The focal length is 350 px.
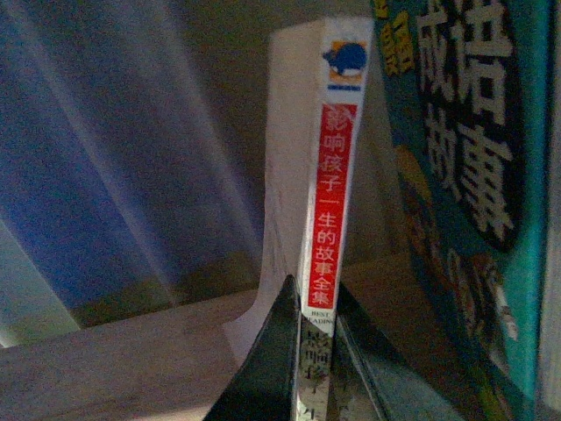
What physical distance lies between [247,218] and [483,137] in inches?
13.38

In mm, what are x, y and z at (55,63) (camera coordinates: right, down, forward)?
(-233, -157, 359)

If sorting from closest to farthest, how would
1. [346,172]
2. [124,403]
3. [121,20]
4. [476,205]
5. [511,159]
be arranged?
[346,172] → [511,159] → [476,205] → [124,403] → [121,20]

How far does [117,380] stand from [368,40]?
34.7 centimetres

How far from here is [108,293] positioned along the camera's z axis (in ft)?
1.606

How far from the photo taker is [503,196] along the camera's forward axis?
0.357 feet

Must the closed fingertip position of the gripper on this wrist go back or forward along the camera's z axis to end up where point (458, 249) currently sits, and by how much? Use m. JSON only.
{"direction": "forward", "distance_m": 0.065}

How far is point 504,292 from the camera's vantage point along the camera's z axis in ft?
0.410

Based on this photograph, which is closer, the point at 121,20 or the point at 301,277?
the point at 301,277

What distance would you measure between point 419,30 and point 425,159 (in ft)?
0.211

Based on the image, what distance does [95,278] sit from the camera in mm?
480

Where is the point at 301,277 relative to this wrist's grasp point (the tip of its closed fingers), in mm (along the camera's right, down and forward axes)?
(-4, -7, -22)

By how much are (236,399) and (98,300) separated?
51.1 cm

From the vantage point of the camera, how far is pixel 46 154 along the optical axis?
0.402 m

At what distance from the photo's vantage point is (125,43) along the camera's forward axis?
0.350 metres

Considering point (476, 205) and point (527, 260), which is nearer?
point (527, 260)

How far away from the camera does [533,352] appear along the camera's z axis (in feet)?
0.385

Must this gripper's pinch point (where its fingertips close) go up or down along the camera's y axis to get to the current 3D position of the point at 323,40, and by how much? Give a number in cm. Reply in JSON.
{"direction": "up", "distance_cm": 5.2}

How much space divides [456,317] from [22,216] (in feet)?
1.616

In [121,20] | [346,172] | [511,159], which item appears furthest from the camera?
[121,20]

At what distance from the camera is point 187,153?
0.398m

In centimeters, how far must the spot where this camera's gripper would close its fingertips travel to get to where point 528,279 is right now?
6.6

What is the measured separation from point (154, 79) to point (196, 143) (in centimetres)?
7.8

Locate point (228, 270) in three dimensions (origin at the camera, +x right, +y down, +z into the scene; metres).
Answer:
(-0.069, 0.074, 0.467)

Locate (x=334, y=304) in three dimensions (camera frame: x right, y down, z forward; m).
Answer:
(0.012, 0.020, 0.077)

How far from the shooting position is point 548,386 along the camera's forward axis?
12.5 centimetres
